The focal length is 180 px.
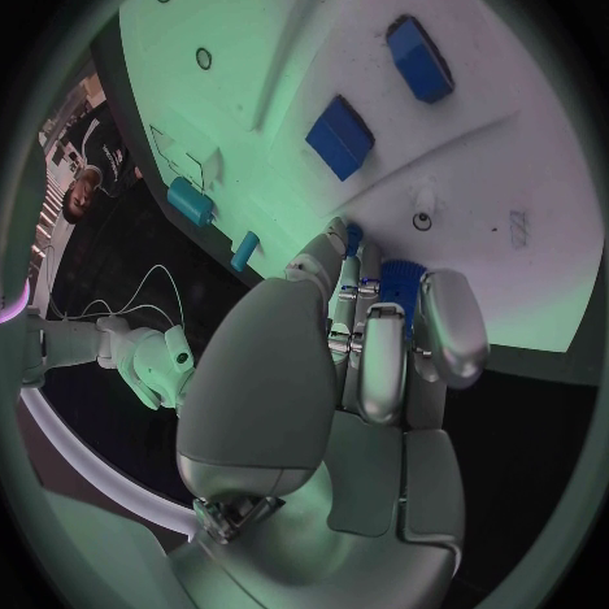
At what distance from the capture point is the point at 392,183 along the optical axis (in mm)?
74

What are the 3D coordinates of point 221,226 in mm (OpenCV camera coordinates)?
(-128, -96, 248)

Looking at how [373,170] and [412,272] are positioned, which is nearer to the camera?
[373,170]

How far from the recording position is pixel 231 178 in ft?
0.45

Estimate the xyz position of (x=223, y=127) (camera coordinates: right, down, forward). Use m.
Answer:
(-0.056, -0.098, 0.093)

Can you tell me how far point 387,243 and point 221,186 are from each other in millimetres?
162

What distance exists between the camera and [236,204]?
0.562 ft

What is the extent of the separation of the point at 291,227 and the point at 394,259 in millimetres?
92

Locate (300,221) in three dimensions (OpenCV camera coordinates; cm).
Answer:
(-0.3, -5.5, 14.2)

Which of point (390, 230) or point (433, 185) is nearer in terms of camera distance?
point (433, 185)

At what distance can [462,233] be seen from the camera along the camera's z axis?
67mm

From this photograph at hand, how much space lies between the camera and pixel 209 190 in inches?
6.94

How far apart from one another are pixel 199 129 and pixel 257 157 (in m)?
0.06

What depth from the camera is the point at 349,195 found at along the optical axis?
0.09 m

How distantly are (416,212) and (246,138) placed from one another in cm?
11.0

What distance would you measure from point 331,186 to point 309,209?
0.04 meters

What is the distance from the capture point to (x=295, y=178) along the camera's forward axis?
3.80 inches

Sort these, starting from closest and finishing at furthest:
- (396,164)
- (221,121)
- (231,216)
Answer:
(396,164) → (221,121) → (231,216)

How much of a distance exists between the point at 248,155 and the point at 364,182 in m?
0.08

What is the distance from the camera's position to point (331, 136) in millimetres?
51

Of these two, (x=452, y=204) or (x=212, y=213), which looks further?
(x=212, y=213)

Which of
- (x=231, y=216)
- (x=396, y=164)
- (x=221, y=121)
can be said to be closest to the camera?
(x=396, y=164)

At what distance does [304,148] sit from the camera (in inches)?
3.03
